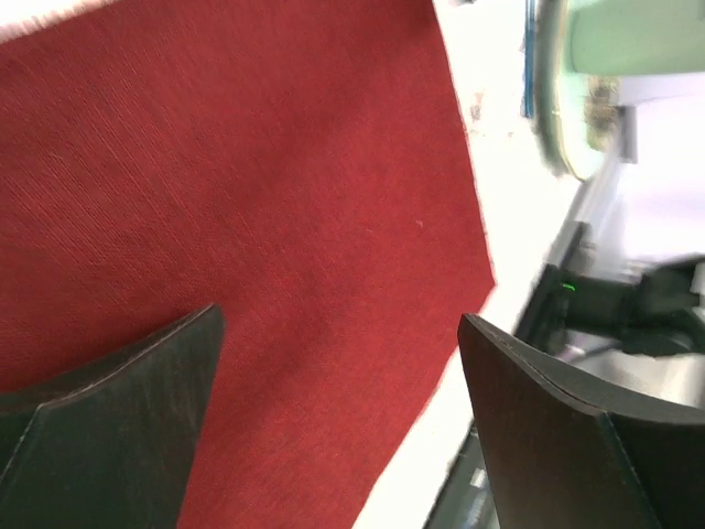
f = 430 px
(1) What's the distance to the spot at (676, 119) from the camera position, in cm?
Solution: 56.4
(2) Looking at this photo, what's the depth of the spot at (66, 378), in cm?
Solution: 8.7
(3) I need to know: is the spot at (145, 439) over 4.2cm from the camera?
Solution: yes
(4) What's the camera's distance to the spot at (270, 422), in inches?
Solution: 7.4
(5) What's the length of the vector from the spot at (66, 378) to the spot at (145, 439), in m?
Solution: 0.023
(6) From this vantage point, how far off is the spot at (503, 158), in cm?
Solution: 33.5
